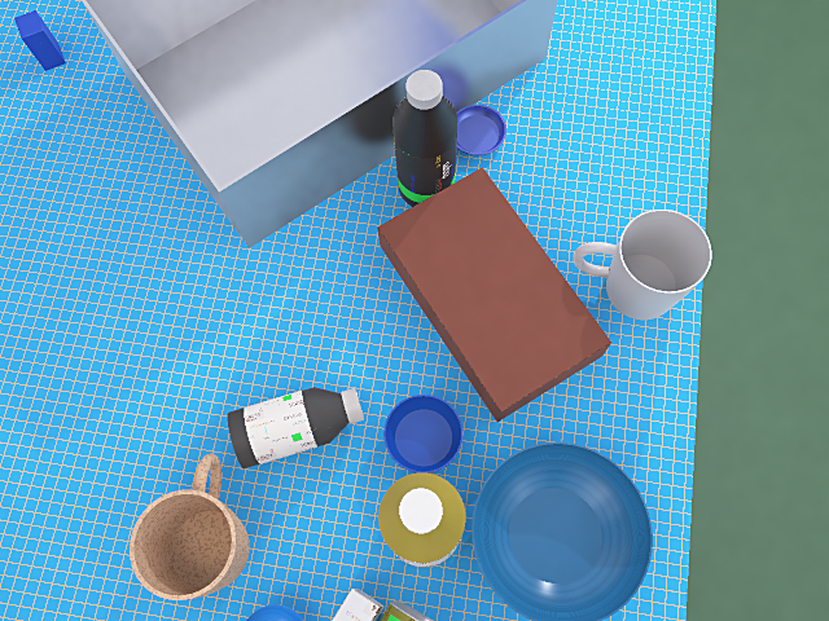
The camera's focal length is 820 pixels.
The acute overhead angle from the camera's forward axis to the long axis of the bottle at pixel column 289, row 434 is 77 deg.
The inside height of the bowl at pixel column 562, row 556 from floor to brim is 0.04 m.
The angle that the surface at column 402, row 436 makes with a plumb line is 88 deg.
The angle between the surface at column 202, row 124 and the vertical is 90 deg.
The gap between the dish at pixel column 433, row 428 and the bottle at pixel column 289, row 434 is 0.02 m.
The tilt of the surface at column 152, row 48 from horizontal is 90 deg.
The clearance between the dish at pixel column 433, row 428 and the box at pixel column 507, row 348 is 0.03 m.
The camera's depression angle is 71 deg.
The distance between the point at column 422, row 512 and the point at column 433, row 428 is 0.19 m.
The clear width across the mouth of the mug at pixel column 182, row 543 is 0.08 m.
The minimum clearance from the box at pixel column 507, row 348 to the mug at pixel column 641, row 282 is 0.02 m.
